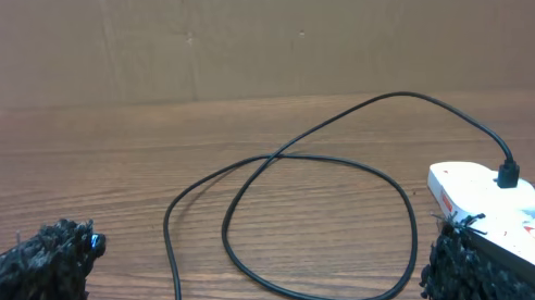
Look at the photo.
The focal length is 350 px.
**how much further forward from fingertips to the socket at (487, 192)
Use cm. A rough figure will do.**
about 16cm

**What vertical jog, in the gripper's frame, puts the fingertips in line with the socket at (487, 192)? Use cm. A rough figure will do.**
down 11cm

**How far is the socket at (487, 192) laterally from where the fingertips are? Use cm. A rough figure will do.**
right 18cm

